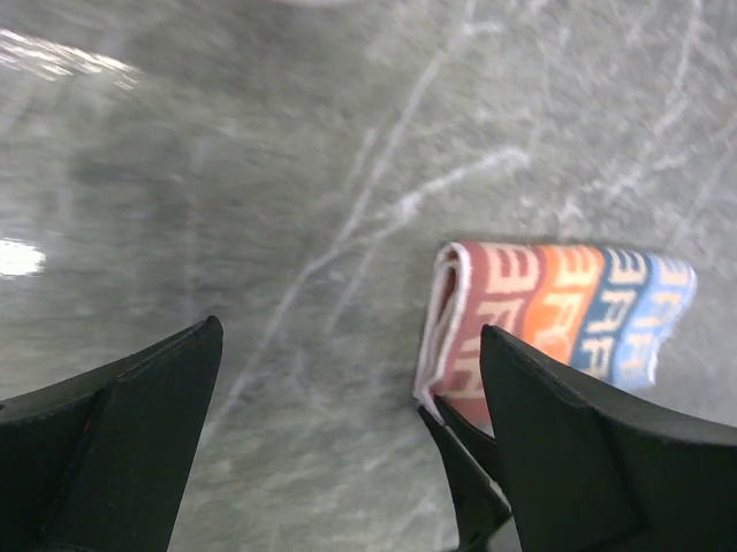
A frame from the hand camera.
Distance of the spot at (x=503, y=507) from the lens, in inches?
7.6 inches

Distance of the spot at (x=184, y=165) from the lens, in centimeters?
18.8 centimeters

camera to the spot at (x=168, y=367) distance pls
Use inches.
4.3 inches

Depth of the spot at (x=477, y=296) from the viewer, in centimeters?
26.2 centimeters

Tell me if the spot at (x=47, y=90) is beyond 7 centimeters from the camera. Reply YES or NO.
YES

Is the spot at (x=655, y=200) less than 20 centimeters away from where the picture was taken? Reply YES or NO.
NO

